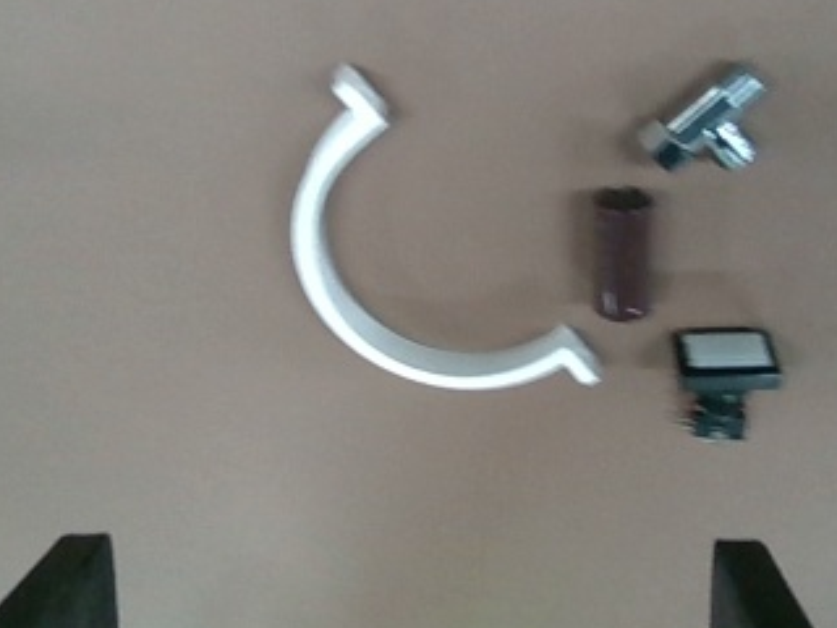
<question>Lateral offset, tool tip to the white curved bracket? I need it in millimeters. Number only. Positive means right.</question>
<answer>52</answer>
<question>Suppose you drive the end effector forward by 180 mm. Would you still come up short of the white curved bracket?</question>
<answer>Yep.</answer>
